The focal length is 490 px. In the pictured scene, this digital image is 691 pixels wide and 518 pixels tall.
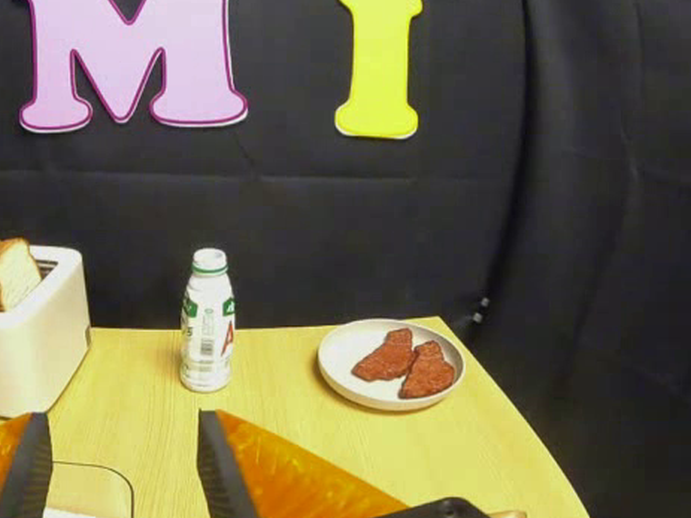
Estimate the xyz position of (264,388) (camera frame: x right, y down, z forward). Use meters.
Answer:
(-0.093, 0.191, 0.605)

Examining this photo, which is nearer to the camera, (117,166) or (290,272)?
(117,166)

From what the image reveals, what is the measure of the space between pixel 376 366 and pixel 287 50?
1.838ft

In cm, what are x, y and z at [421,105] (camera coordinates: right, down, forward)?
(16.2, -30.5, 85.3)

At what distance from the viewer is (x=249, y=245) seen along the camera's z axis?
809mm

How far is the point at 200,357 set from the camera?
55.6cm

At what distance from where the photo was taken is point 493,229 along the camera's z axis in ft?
3.38

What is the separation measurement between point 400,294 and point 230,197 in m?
0.42

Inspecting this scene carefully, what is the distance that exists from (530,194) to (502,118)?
0.18m

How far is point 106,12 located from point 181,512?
2.501ft

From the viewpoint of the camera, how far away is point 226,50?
2.209 feet

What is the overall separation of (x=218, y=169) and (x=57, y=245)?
30.4cm

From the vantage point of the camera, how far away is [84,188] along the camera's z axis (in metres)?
0.66

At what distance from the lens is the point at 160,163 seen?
695 millimetres

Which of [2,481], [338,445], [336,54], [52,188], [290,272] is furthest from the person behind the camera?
[290,272]

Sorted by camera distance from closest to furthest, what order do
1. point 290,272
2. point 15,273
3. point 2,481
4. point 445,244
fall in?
point 2,481 → point 15,273 → point 290,272 → point 445,244

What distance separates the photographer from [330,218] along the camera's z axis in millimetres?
853

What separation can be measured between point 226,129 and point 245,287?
1.026 feet

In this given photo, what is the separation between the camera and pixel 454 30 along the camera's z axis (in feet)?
2.74

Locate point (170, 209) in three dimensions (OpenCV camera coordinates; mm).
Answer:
(-280, -90, 730)

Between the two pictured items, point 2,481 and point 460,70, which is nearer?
point 2,481

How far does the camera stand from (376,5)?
2.473 feet

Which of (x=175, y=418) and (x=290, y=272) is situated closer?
(x=175, y=418)
